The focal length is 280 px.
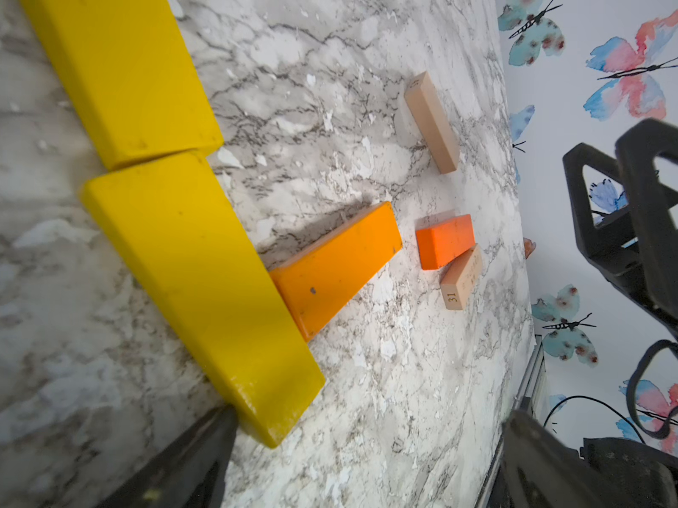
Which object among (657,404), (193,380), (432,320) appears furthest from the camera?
(657,404)

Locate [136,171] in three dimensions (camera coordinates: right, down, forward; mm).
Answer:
(-52, -20, 79)

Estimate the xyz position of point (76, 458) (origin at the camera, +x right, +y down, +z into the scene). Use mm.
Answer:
(-66, 48, 77)

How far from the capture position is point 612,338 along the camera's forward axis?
1.619ft

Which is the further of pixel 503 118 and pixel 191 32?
pixel 503 118

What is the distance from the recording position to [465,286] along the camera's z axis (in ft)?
0.812

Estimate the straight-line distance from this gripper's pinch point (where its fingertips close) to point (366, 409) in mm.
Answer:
74

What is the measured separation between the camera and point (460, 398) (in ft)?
0.843

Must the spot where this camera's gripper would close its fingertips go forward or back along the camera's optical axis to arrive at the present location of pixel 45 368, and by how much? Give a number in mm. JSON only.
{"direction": "back", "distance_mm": 19}

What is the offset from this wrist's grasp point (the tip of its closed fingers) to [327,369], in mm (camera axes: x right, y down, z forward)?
(-14, 2, 48)

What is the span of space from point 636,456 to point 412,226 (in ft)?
0.988

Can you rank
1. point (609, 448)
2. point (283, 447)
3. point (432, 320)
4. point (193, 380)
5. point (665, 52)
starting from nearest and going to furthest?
point (193, 380), point (283, 447), point (432, 320), point (609, 448), point (665, 52)

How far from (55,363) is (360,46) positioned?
20.6 cm

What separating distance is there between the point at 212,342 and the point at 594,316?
68.3cm

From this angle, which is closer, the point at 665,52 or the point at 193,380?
the point at 193,380

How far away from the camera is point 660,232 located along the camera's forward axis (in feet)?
0.328

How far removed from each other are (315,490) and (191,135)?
0.145 m

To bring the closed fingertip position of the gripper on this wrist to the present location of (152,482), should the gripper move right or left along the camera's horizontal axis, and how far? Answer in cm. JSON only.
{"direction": "left", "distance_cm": 4.9}

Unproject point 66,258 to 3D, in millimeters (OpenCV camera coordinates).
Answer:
(-69, 1, 80)

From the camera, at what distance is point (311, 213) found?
144mm

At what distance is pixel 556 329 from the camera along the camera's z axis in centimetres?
55.4

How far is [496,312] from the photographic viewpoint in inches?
14.44

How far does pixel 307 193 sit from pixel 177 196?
2.60 inches

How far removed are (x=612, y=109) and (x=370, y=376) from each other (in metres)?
0.608

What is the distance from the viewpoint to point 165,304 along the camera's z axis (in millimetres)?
84

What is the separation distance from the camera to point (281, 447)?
0.120 meters
